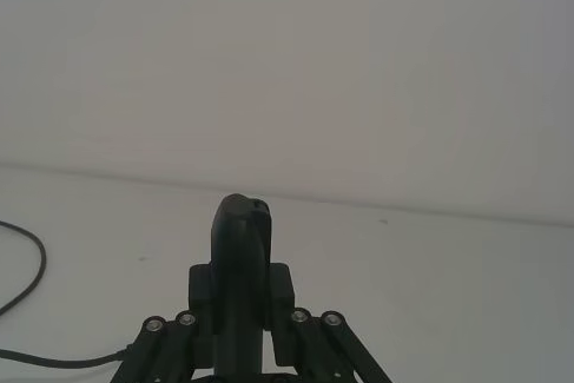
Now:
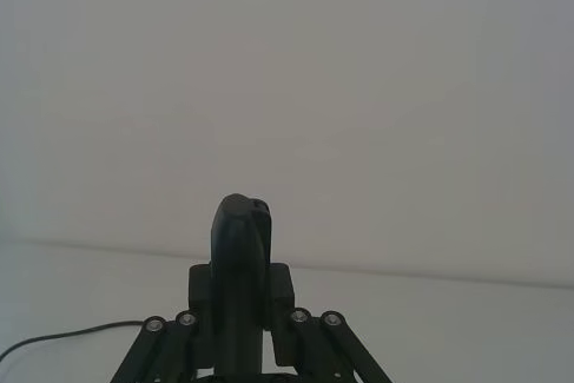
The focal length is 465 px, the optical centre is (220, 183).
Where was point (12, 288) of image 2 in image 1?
out of view
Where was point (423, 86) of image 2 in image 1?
[277, 18]
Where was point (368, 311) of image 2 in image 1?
[209, 217]
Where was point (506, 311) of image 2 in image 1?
[320, 221]
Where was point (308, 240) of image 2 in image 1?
[162, 156]
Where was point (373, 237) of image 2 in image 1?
[220, 156]
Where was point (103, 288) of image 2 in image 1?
out of view
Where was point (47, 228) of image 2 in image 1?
out of view
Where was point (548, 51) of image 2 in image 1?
[376, 3]
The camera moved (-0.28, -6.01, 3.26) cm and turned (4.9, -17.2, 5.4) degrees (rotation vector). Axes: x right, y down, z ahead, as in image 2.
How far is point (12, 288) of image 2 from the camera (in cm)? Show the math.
Match in image 1: out of view, so can't triangulate
Depth ≈ 66.3 cm
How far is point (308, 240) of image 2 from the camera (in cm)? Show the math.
Match in image 1: (162, 156)
Lens distortion: small
Without the rotation = (162, 156) rotated by (-4.9, 17.2, -5.4) degrees = (302, 195)
Shift in y = 195 - 240 = -45 px
Pixels from centre = 195 - 183 = 12 px
Depth = (focal length × move down - pixels from centre × move ahead) / shift = (465 × (-6.01) - 12 × 3.26) / (-45) = (-2794.65 - 39.12) / (-45) = -2833.77 / (-45) = 63.0 cm
